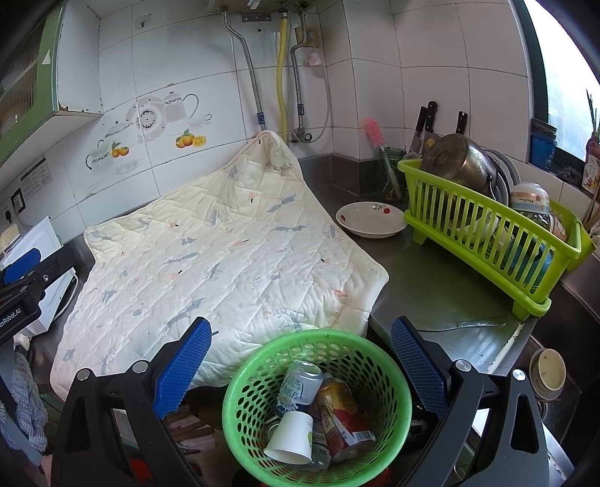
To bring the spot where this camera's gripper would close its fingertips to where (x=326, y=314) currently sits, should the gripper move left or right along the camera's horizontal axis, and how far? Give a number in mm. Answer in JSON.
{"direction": "right", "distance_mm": 46}

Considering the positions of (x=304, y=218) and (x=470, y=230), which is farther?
(x=304, y=218)

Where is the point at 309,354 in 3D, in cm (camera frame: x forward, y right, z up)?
(39.4, 1.9, -18.2)

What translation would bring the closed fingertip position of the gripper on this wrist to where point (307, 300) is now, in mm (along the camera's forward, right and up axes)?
(254, 13, -39)

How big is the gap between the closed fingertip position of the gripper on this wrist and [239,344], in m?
0.262

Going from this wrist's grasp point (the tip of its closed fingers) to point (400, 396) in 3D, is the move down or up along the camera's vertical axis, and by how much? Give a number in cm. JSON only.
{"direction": "down", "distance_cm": 16.4}

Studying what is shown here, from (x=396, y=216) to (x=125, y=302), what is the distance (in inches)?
27.77

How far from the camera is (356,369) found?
0.373m

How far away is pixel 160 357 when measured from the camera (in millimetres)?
76

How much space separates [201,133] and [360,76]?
53.7cm

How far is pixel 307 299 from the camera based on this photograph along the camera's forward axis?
38.3 cm

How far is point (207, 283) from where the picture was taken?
44.4 cm

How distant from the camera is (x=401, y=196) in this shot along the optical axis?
2.255 feet

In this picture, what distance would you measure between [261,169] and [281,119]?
8.55 inches

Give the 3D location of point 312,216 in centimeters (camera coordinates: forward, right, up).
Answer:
(59.4, 3.5, 10.1)

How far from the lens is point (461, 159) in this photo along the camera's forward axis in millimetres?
325

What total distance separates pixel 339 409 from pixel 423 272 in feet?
0.984

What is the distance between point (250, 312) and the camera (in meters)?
0.371

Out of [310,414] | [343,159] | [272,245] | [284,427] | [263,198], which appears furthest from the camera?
[343,159]

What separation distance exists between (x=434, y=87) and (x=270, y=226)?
0.702 meters

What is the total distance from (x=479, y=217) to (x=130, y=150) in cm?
92.6

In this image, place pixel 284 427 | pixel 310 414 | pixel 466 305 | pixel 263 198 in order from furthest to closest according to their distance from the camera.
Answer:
1. pixel 263 198
2. pixel 310 414
3. pixel 466 305
4. pixel 284 427

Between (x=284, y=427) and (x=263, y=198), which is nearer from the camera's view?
(x=284, y=427)

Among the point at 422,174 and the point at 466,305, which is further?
the point at 422,174

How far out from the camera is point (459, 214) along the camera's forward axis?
35.5cm

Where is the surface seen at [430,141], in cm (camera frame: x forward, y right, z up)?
(58.6, 41.9, 36.6)

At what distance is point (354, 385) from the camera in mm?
400
